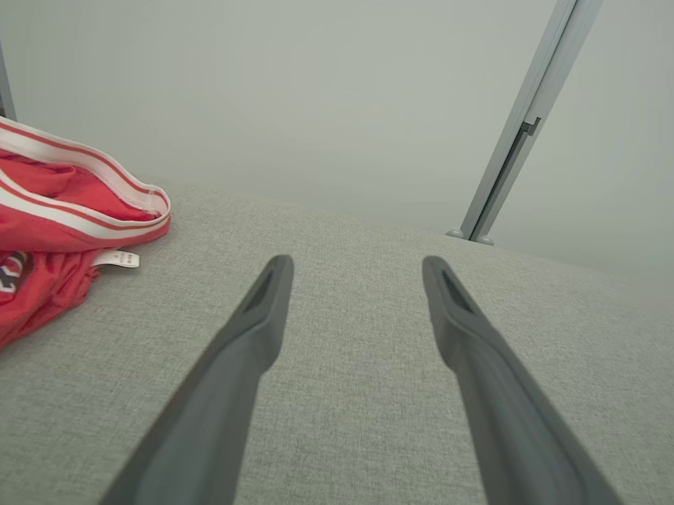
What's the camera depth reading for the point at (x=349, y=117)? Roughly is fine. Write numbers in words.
six hundred fifty-five millimetres
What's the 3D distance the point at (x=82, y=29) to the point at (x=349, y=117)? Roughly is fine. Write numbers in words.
five hundred twenty-three millimetres
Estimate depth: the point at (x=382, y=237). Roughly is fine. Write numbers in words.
four hundred four millimetres
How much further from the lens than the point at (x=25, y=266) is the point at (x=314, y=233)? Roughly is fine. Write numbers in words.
one hundred fifty-seven millimetres
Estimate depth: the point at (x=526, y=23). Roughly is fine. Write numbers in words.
five hundred twenty-five millimetres
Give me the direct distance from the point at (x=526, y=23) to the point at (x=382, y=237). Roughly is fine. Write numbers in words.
four hundred sixty-three millimetres
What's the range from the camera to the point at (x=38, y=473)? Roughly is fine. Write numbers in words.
one hundred sixty-six millimetres
